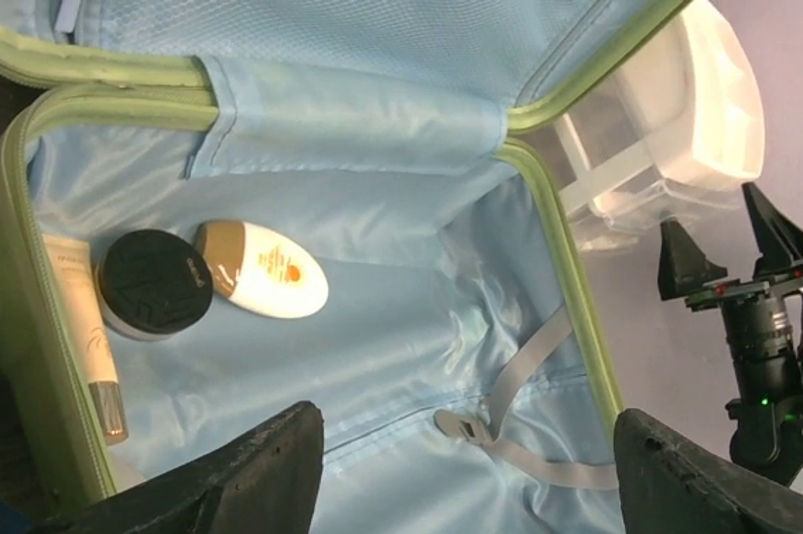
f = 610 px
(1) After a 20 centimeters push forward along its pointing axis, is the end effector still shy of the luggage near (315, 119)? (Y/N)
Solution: Y
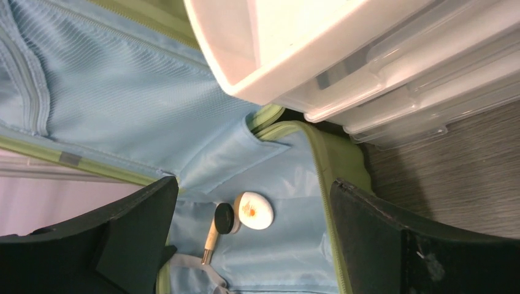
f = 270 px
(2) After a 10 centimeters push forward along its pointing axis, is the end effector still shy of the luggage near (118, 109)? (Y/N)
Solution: Y
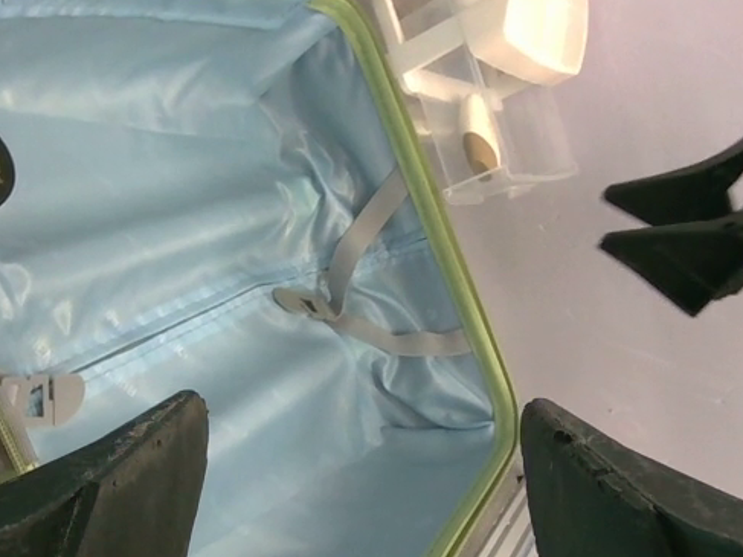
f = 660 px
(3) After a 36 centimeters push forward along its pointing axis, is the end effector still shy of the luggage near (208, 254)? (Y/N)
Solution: N
